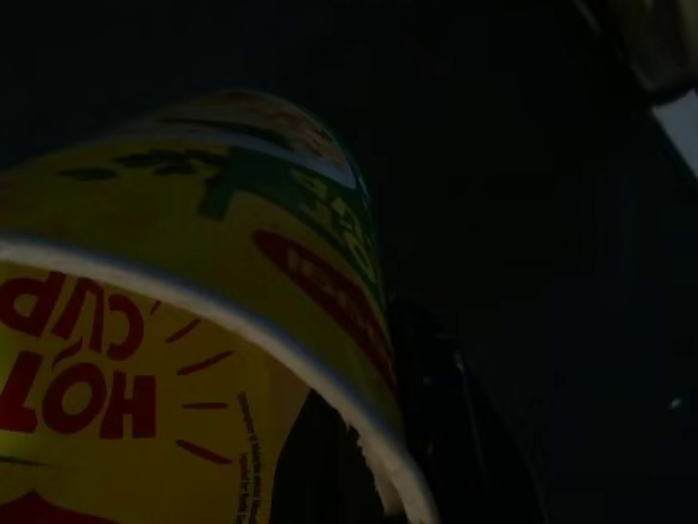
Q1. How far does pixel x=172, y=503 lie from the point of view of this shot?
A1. 12.0 centimetres or so.

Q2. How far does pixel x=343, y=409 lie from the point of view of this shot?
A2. 6.3 centimetres or so.

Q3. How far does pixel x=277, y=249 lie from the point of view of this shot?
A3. 7.1 centimetres or so.

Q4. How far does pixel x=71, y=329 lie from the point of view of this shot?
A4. 12.0 centimetres or so.

